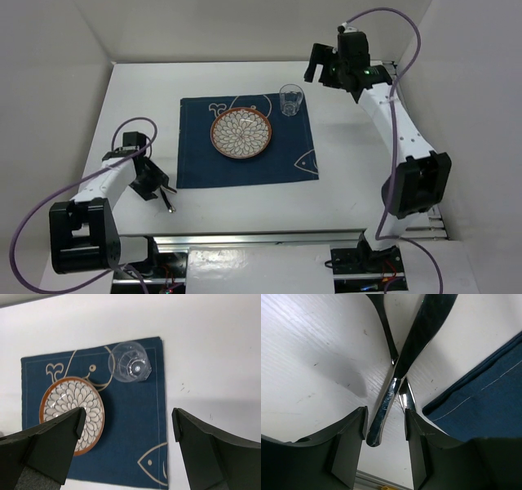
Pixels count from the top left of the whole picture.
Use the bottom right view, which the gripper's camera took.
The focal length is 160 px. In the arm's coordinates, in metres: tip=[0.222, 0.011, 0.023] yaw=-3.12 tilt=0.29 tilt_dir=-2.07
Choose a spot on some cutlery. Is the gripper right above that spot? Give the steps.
Cutlery: at (420, 330)
Spot straight below the gripper: (384, 404)
Offset right in the picture ~ 0.028 m
Offset up in the picture ~ 0.070 m
Picture right, in the arm's axes = (cos(yaw), sin(yaw)) = (cos(-3.12), sin(-3.12)) = (-1.000, -0.022)
Picture up, in the arm's axes = (-sin(yaw), cos(yaw)) = (0.022, -1.000)
Move = offset right * picture right + offset up * picture up = 0.028 * (-1.000, -0.022) + 0.070 * (0.022, -1.000) = (-0.026, -0.071) m
New position = tip + move = (0.222, 0.011) + (-0.026, -0.071) = (0.196, -0.060) m
Distance to move = sqrt((-0.026)**2 + (-0.071)**2) = 0.076 m
Lined up (within 0.02 m)? 0.076 >= 0.02, so no
